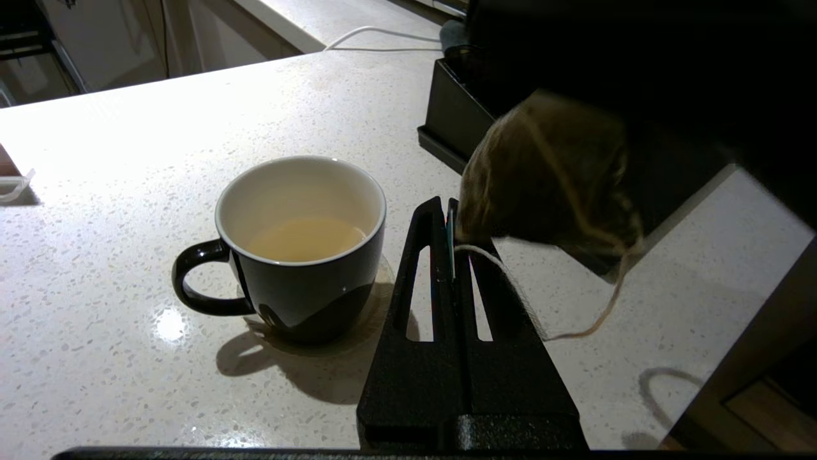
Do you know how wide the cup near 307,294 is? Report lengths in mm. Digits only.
90
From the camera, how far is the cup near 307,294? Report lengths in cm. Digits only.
21.8
